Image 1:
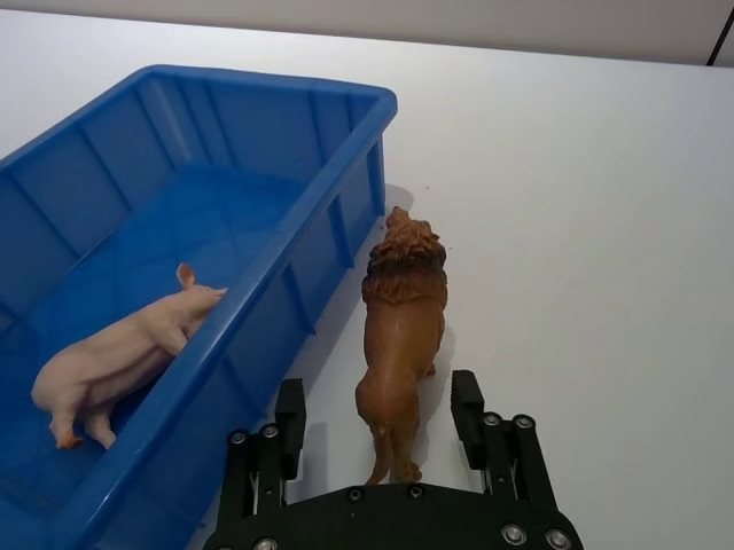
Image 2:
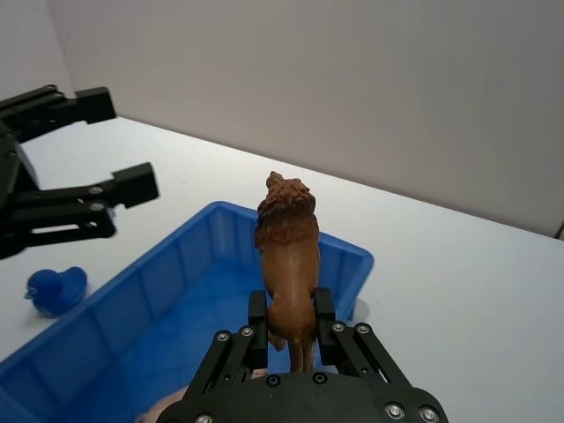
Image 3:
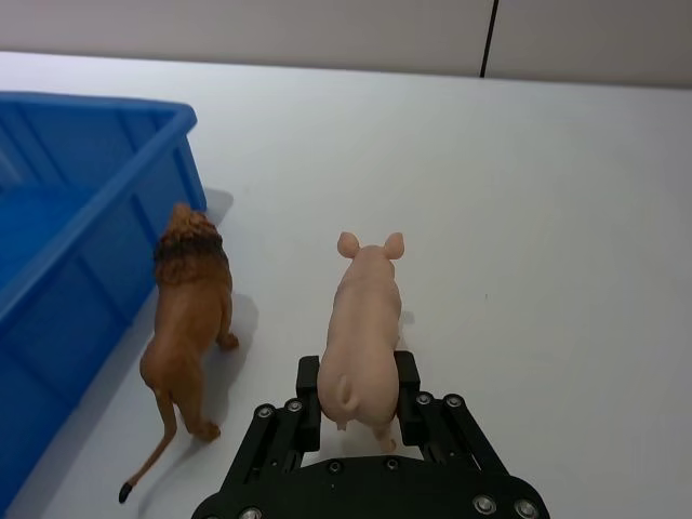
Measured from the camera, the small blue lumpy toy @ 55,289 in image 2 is 316mm away.
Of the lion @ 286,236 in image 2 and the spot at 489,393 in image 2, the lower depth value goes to the lion @ 286,236 in image 2.
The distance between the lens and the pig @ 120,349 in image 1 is 197mm.
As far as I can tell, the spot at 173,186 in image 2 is 527mm from the camera.
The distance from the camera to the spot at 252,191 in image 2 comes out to 521mm.
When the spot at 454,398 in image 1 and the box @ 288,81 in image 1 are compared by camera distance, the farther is the box @ 288,81 in image 1.
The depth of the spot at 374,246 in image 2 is 426mm.
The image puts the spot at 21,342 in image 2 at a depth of 312mm.
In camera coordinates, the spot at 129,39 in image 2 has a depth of 643mm.
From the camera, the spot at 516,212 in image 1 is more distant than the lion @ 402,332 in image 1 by 107mm.
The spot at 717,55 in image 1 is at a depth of 363mm.
